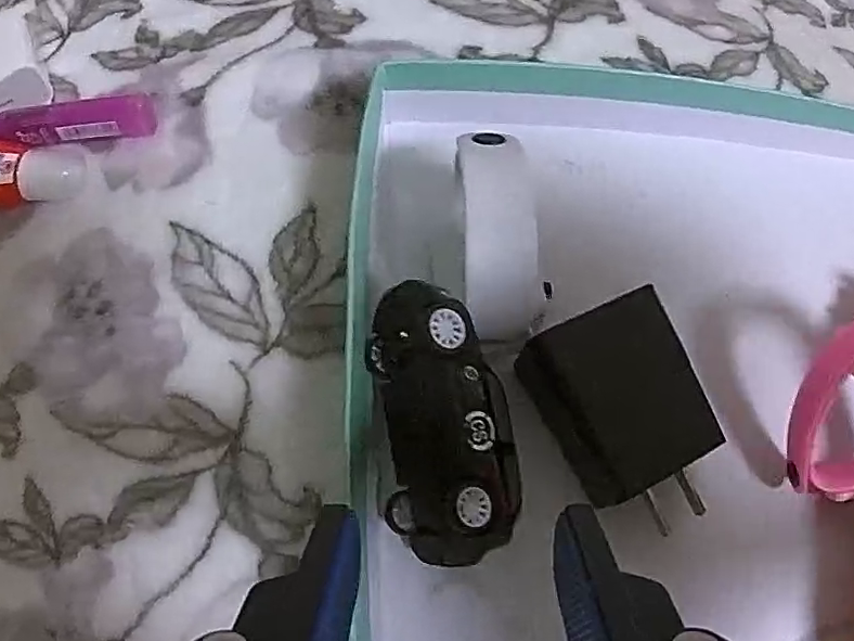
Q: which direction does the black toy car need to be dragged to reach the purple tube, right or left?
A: Left.
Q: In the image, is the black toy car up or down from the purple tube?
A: Down.
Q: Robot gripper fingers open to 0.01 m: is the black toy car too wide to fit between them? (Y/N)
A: Y.
